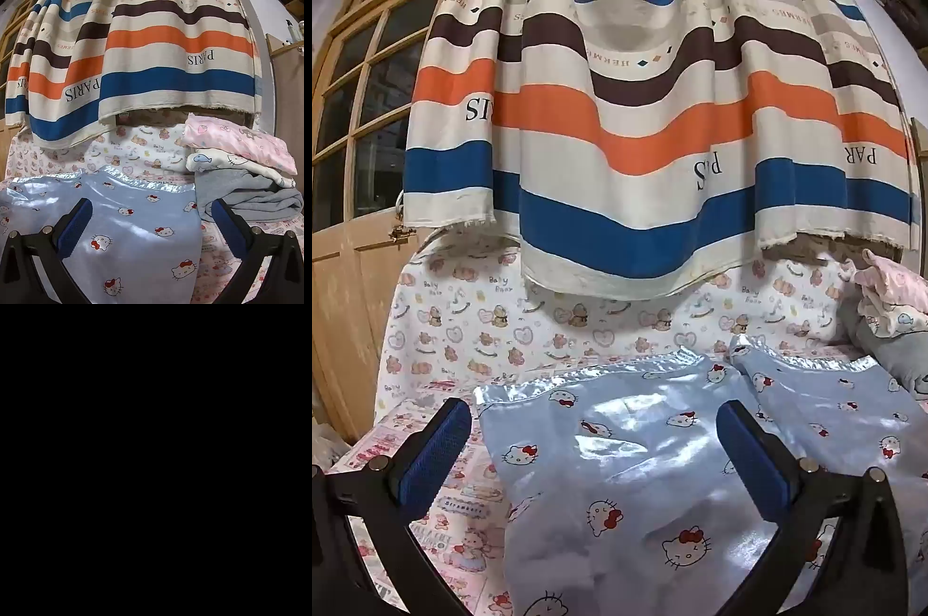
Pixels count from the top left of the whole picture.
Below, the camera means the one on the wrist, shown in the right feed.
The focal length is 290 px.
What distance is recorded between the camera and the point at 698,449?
0.737 ft

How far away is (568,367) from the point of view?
0.382 meters

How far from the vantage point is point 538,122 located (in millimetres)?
282

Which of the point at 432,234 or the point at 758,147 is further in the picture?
the point at 432,234

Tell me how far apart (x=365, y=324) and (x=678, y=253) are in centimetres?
86.2

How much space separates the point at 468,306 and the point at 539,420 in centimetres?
26.0

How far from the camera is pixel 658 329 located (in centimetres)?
44.3

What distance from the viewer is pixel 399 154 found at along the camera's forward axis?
0.502 m

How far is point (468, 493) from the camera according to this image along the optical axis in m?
0.166

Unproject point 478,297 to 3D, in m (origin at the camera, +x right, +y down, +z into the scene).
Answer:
(-0.224, -0.017, 0.423)

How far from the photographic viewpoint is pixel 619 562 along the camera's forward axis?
0.399 ft

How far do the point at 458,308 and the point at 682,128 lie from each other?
0.422 metres

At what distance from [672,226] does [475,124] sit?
0.925 ft

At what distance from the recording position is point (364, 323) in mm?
610

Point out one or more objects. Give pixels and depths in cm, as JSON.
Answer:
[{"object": "striped curtain", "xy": [641, 142], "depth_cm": 33.8}, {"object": "bed sheet", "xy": [441, 511], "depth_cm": 14.2}, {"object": "pants", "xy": [616, 474], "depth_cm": 19.7}]

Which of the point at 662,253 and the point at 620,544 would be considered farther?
the point at 662,253

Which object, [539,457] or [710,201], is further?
[710,201]

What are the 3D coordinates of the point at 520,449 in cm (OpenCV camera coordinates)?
(-8.5, 12.3, 22.1)
